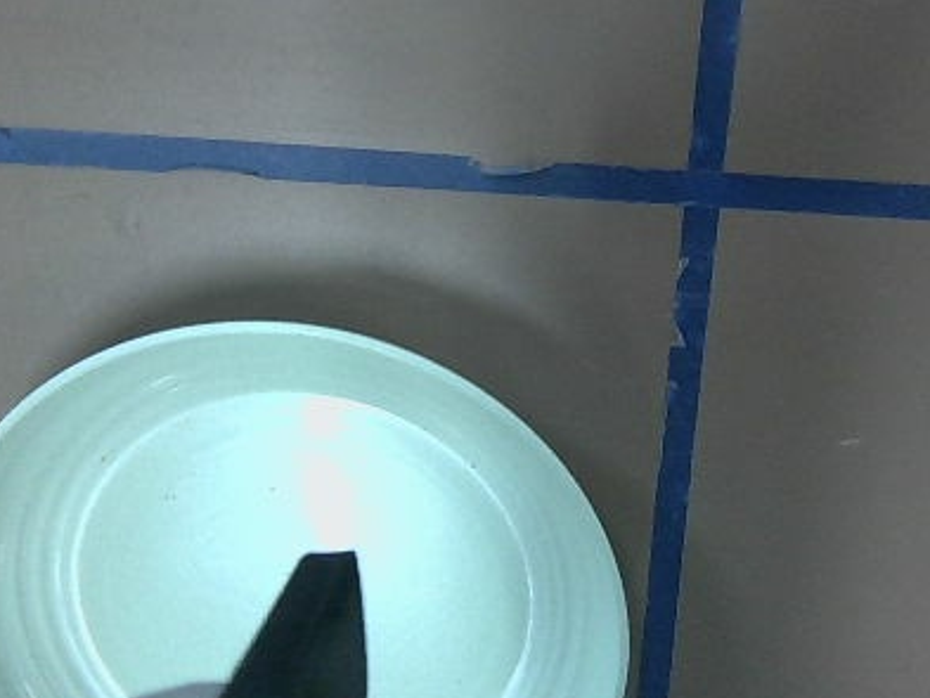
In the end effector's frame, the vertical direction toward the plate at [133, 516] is down.
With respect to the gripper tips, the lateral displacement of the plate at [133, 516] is 0.15 m left.
